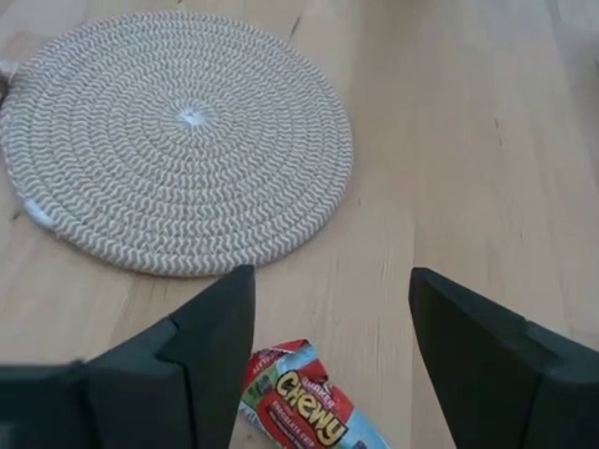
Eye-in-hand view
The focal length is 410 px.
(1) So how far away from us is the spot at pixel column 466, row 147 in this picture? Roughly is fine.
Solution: It's 28 centimeters away.
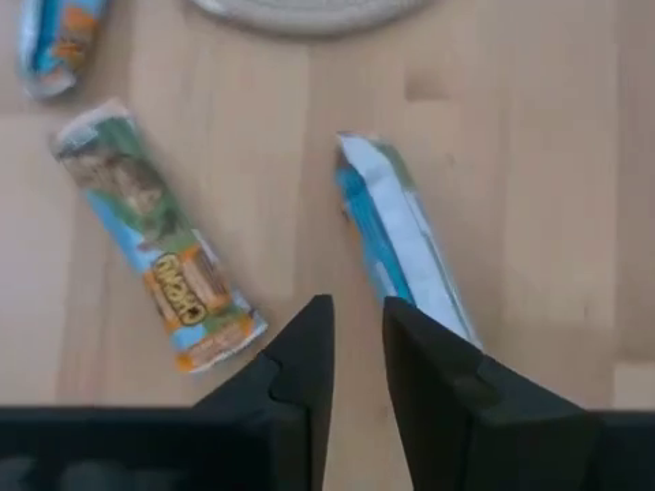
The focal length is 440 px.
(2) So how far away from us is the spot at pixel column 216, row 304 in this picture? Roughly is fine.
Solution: It's 20 centimeters away.
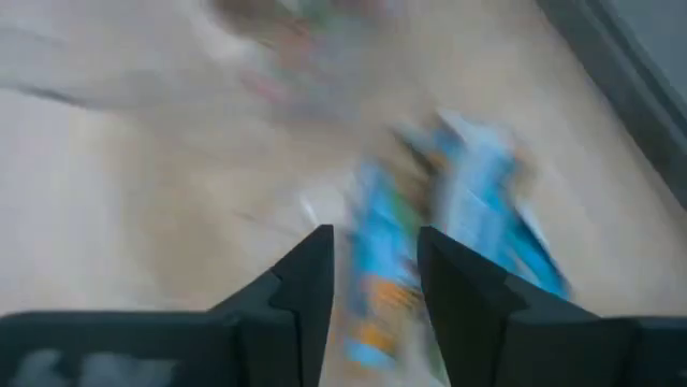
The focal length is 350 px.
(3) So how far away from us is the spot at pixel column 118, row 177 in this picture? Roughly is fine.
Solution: It's 20 centimeters away.
